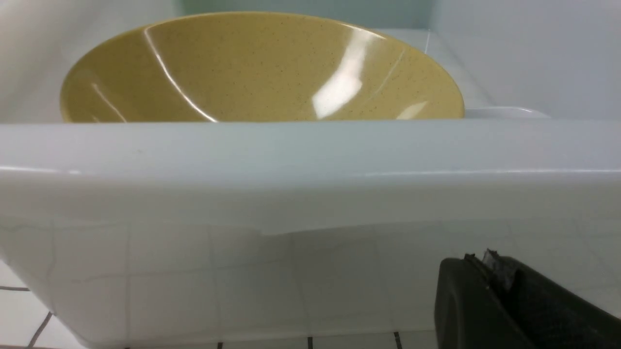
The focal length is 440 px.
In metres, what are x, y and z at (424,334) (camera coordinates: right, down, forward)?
(0.061, 0.084, 0.238)

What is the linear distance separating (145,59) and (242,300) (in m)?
0.190

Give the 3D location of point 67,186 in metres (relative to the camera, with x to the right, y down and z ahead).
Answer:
(-0.066, 0.002, 0.118)

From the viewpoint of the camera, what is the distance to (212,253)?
0.160 m

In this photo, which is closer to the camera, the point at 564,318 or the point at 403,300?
the point at 564,318

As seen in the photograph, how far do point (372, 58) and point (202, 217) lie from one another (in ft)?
0.762

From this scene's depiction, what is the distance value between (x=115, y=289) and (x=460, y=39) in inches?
18.71

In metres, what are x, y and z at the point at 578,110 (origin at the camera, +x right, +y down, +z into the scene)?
(0.206, -0.054, 0.341)

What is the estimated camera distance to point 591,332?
0.084m

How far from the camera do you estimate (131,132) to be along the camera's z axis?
0.128 metres

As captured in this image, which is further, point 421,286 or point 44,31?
point 44,31

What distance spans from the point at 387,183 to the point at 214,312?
118mm

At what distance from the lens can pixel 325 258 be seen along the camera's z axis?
16.7cm

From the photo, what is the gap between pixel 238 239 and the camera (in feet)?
0.504

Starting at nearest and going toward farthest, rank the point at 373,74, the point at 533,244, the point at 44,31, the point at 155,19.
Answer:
the point at 533,244
the point at 44,31
the point at 373,74
the point at 155,19

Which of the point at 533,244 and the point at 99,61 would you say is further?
the point at 99,61

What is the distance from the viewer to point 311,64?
0.336 metres

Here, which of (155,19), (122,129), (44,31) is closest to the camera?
(122,129)

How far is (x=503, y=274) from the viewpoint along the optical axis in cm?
10.3

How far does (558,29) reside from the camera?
359 mm

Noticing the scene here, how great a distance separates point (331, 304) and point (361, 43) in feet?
0.674

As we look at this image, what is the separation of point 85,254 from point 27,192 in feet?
0.144

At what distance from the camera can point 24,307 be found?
9.65 inches
